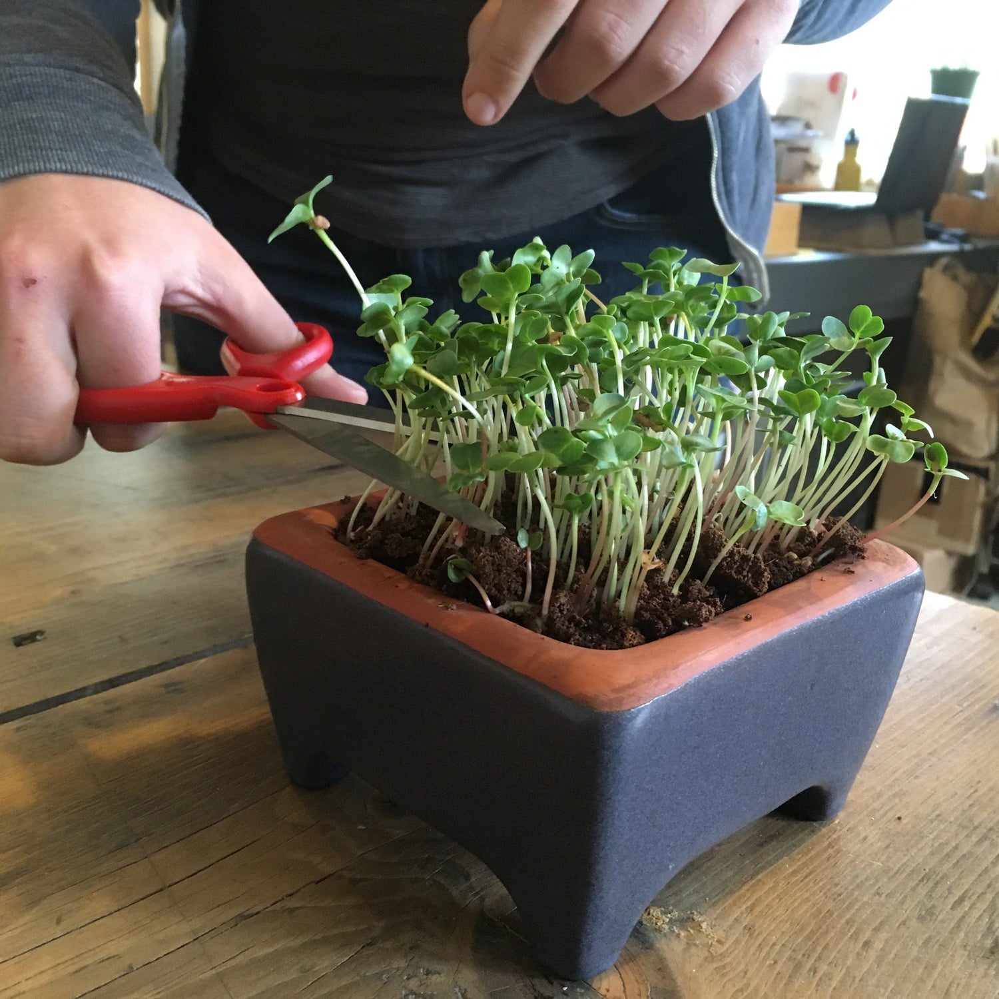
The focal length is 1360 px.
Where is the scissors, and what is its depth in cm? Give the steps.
Pixel: (283, 413)
Edge pixels: (82, 389), (501, 527)
Span in the image = sqrt((501 - 82)**2 + (527 - 389)**2) = 441 px
Physical span ~ 15.5 cm
Depth = focal length * physical span / span in the image = 1360 * 15.5 / 441 = 47.8 cm
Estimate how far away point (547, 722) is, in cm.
36.3
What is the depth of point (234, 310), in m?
0.524
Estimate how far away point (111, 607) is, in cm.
58.8
